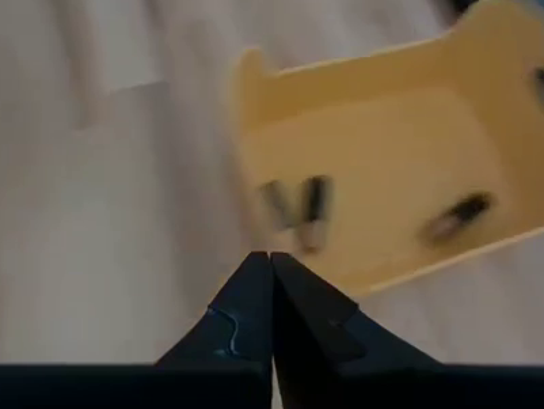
Figure out whether point column 63, row 148 or point column 300, row 287 is nearer the camera.
point column 300, row 287
Figure out whether point column 455, row 19 or point column 109, row 120 is nearer the camera.
point column 109, row 120
how far is point column 109, row 120 from point column 63, row 148 in real life
In cm, please. Number only.
3.7
From the camera, how far is point column 459, row 234, in cm? Number only.
30.0
How far away from the viewer does point column 377, row 189 sit, in cm? Number only.
30.9
What is the distance between the camera and point column 269, row 161, in cm? Number only.
30.3
